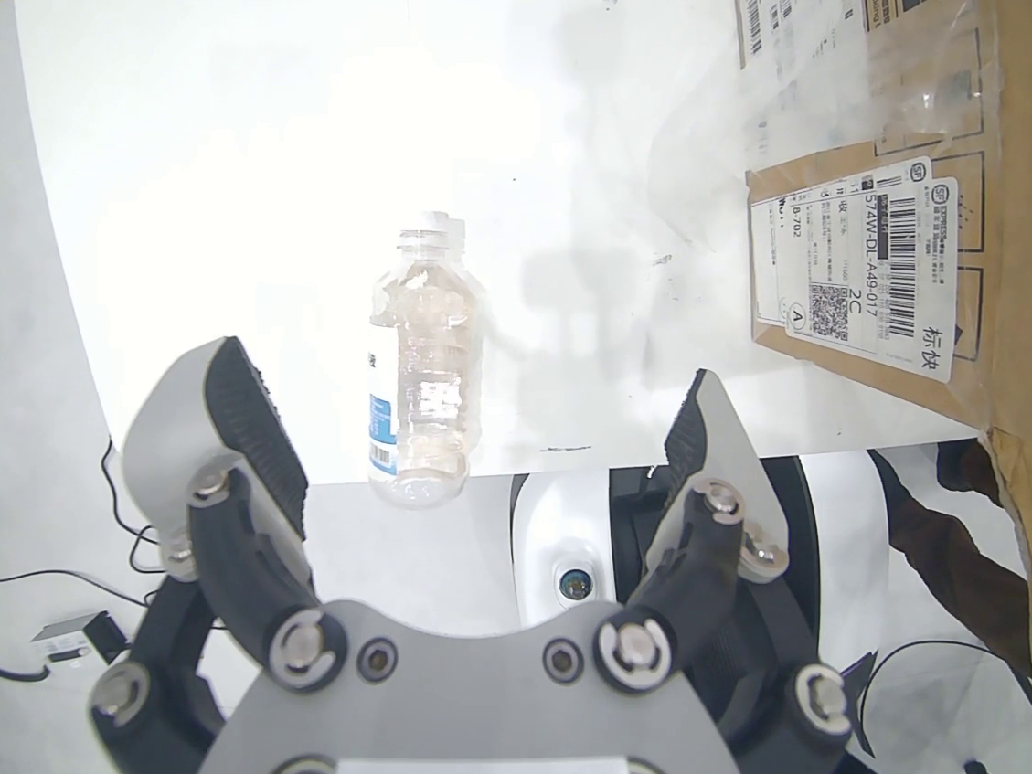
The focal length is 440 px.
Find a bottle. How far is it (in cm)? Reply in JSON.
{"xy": [423, 353], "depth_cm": 26.7}
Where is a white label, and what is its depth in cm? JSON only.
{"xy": [867, 249], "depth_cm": 18.6}
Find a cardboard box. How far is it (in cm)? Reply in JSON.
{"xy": [927, 31], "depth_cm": 14.0}
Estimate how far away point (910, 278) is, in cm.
16.4
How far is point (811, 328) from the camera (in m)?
0.231
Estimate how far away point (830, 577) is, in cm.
61.3
